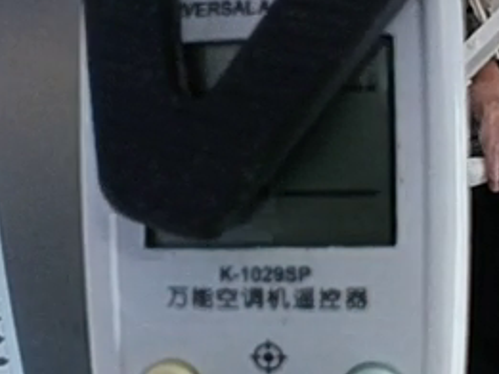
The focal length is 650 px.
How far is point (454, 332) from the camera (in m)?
0.076
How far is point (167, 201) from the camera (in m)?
0.068
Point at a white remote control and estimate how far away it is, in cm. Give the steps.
Position in the image: (280, 359)
Opposite edges: (89, 307), (465, 299)
Size in the image = sqrt((465 - 89)^2 + (307 - 299)^2) = 376 px
Actual size ≈ 4.6 cm
Depth = focal length * actual size / size in the image = 650 * 4.6 / 376 = 8.0 cm
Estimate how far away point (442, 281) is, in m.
0.075
